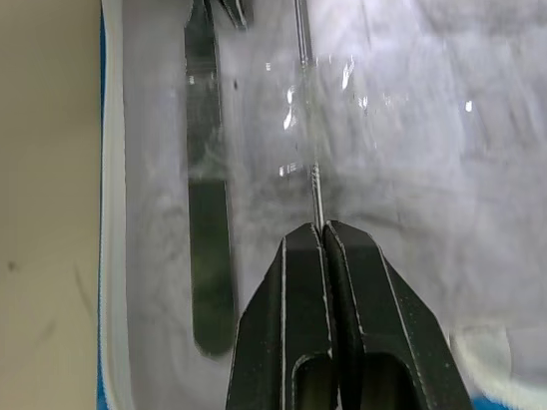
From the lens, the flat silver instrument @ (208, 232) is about 10.5 cm away.
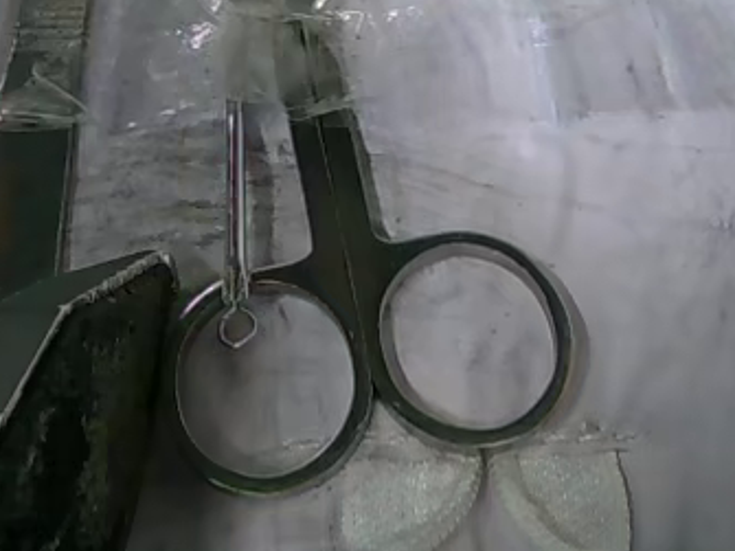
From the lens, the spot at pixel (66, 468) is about 7.2 cm away.
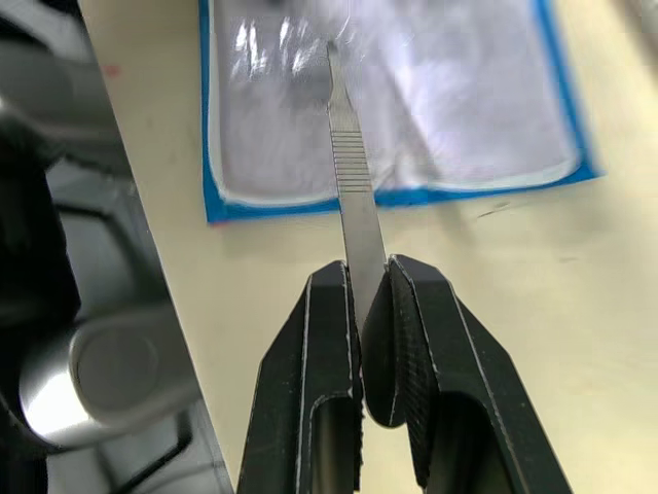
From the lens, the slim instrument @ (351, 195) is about 10.2 cm away.
